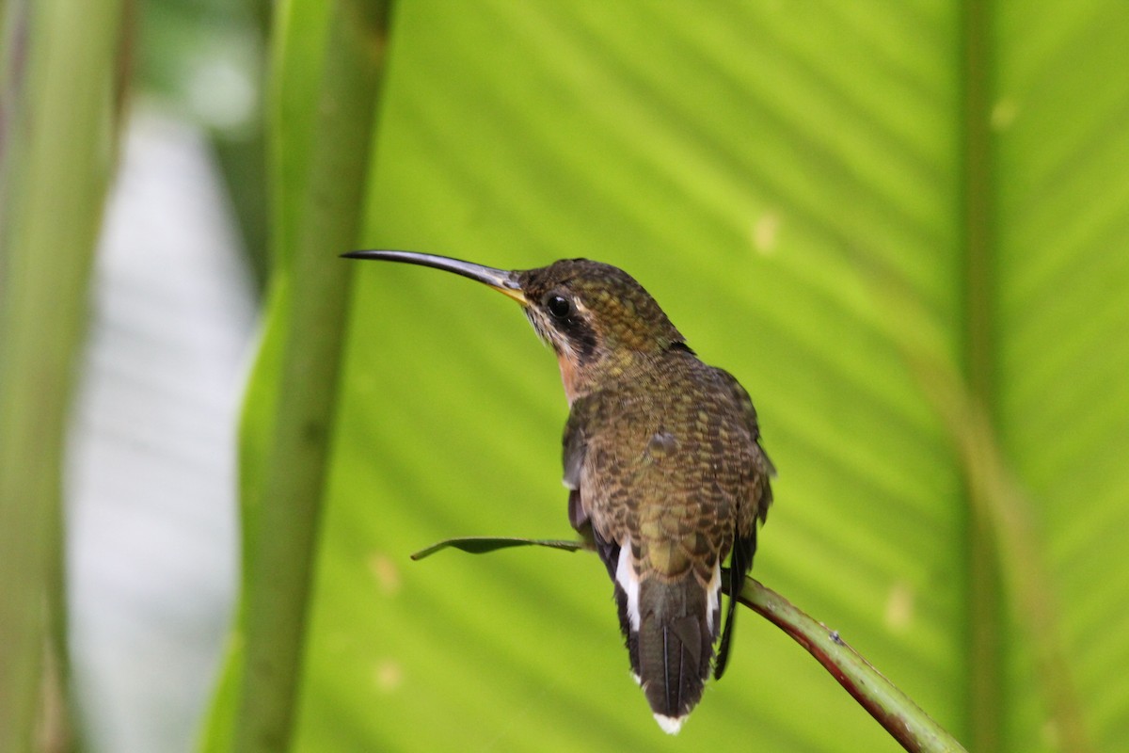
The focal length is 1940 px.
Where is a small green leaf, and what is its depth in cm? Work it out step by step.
Position in the image: (496, 545)
Opposite edges: (412, 554), (581, 543)
Size in pixels = √((581 - 412)² + (554 - 543)²) = 169 px
True size ≈ 2.8 cm
Distance = focal length · true size / size in pixels = 1940 · 2.8 / 169 = 32.1 cm
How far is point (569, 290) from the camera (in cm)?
45.1
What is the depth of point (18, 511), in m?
0.416
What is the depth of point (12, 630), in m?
0.417
